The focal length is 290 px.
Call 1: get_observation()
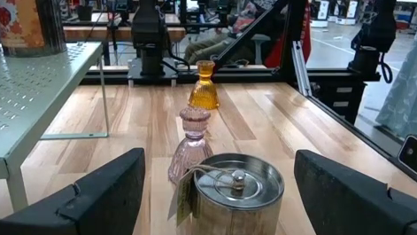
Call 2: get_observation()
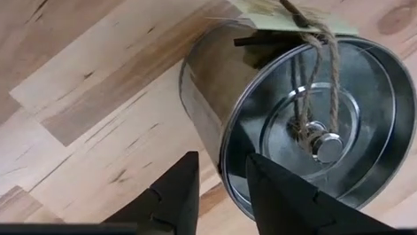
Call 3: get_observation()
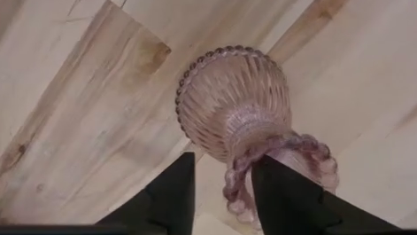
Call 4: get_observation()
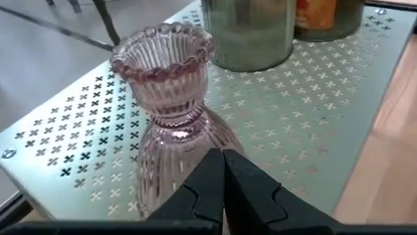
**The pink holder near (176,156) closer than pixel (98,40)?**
Yep.

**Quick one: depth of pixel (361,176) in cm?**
33.3

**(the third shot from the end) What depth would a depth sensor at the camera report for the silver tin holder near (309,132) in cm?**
10.1

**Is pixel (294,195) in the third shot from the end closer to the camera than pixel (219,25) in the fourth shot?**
Yep.

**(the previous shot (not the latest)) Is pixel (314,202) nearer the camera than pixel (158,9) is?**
Yep.

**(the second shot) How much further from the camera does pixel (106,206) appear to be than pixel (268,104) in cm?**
10.2

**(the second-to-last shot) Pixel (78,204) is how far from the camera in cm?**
19.9

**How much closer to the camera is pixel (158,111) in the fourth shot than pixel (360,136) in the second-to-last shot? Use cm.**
9.7

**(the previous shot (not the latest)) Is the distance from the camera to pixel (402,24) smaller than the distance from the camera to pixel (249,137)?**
Nope.

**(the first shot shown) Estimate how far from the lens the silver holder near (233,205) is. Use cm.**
22.8

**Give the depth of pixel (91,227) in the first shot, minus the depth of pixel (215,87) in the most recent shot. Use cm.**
-17.0

